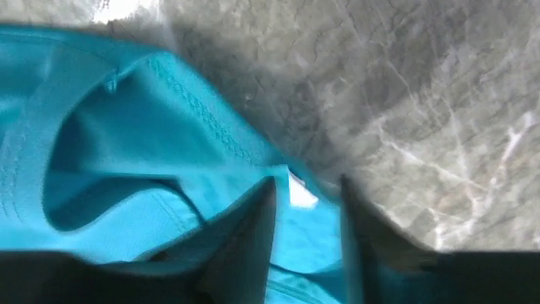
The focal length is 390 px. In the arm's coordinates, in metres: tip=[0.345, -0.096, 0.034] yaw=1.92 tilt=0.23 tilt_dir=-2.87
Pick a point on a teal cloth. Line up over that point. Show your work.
Teal cloth: at (113, 128)
Where the gripper would land: (307, 151)
Gap right in the picture: about -0.065 m
Gap up in the picture: about 0.030 m
Picture right, in the arm's axes = (cos(yaw), sin(yaw)) = (cos(1.92), sin(1.92)) = (-0.342, 0.940)
Picture up, in the arm's axes = (-sin(yaw), cos(yaw)) = (-0.940, -0.342)
Move = gap right * picture right + gap up * picture up = -0.065 * (-0.342, 0.940) + 0.030 * (-0.940, -0.342) = (-0.006, -0.071) m
Goal = tip + move = (0.345, -0.096) + (-0.006, -0.071) = (0.339, -0.167) m
Length of the move = sqrt((-0.006)^2 + (-0.071)^2) = 0.071 m
Already lined up (within 0.02 m)? 0.071 >= 0.02, so no
